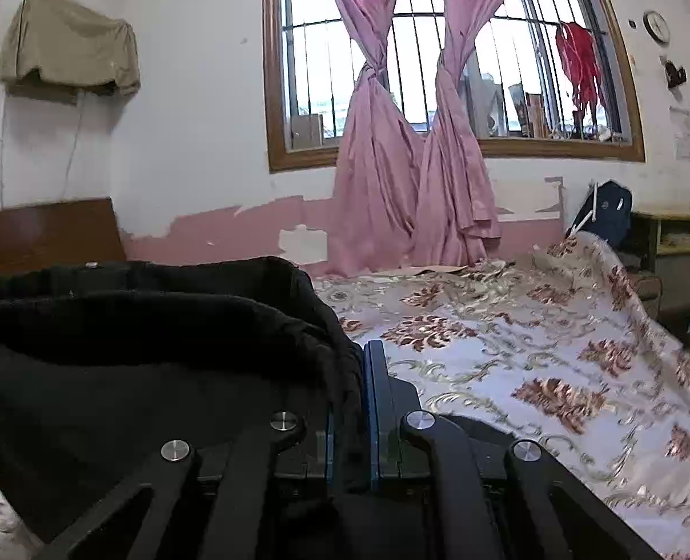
(1) Estimate the camera's range to the spot at pixel (575, 340).
Solution: ~71.7cm.
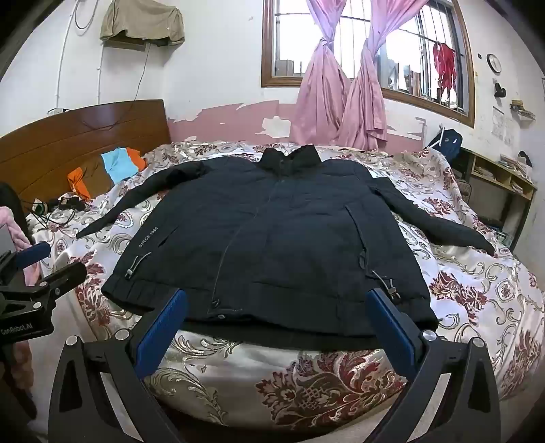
(2) Estimate the camera's range to the spot at pixel (177, 380).
Solution: ~20.7cm.
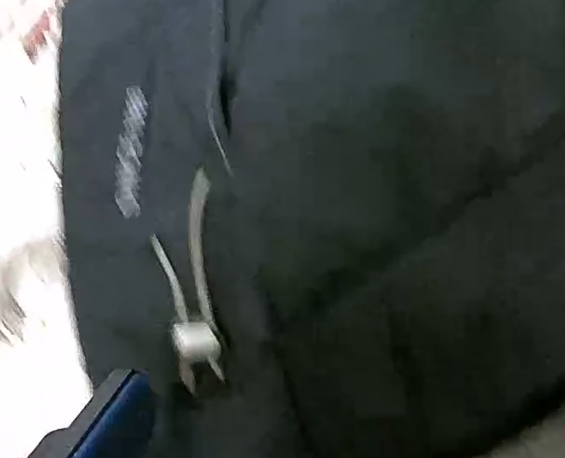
(3) Estimate the camera's range to the spot at pixel (196, 339).
Solution: ~14.1cm.
